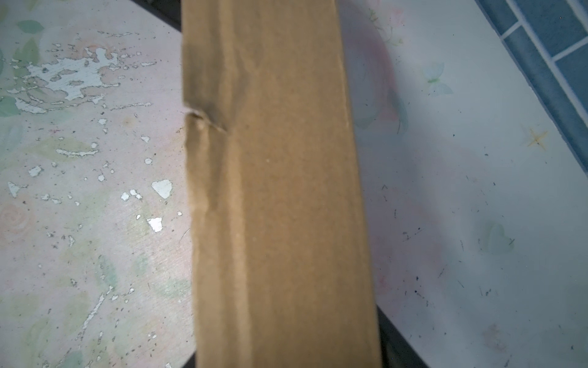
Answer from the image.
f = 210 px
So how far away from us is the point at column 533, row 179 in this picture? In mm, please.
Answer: The depth is 262 mm.
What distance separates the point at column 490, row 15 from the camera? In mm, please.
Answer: I'd estimate 309 mm.
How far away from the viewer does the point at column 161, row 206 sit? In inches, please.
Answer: The camera is 8.6 in from the point at column 161, row 206.
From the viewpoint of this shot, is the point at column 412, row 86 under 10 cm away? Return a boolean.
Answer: False
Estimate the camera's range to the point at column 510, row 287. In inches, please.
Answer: Maybe 9.5 in.
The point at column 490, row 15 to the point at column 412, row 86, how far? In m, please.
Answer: Somewhere around 0.191 m.
